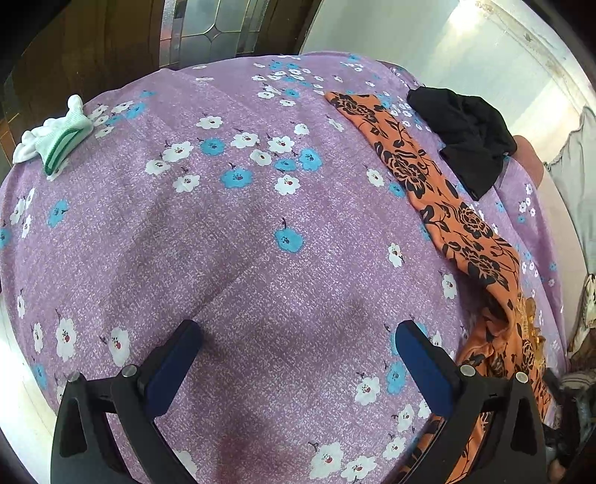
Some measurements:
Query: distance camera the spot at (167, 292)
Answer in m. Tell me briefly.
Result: Looks like 0.111 m.
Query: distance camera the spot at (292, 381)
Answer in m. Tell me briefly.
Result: Looks like 0.113 m.
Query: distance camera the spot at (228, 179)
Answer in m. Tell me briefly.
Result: Looks like 0.156 m.
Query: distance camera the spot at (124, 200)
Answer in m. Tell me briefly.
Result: Looks like 0.121 m.
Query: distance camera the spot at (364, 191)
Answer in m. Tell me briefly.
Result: Looks like 0.201 m.
